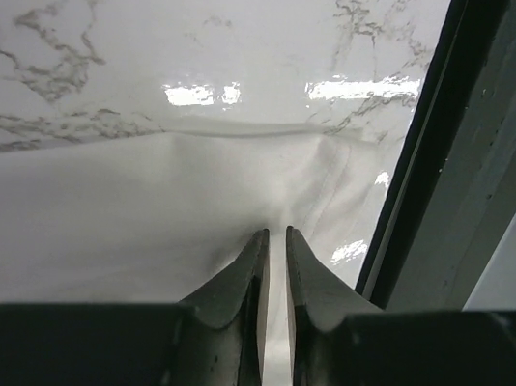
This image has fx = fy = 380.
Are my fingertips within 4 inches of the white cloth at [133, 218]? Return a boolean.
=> True
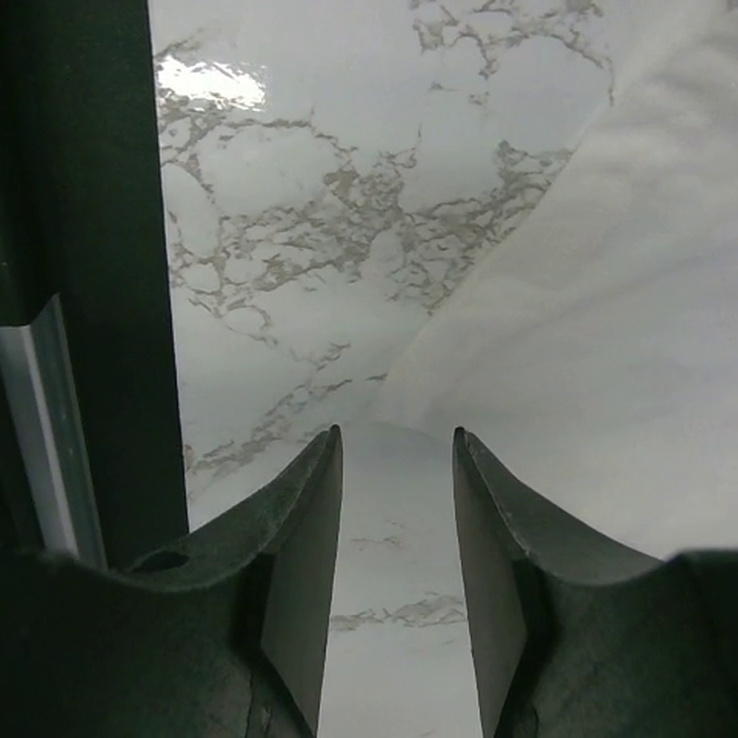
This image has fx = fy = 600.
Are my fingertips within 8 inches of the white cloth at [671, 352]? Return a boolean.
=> True
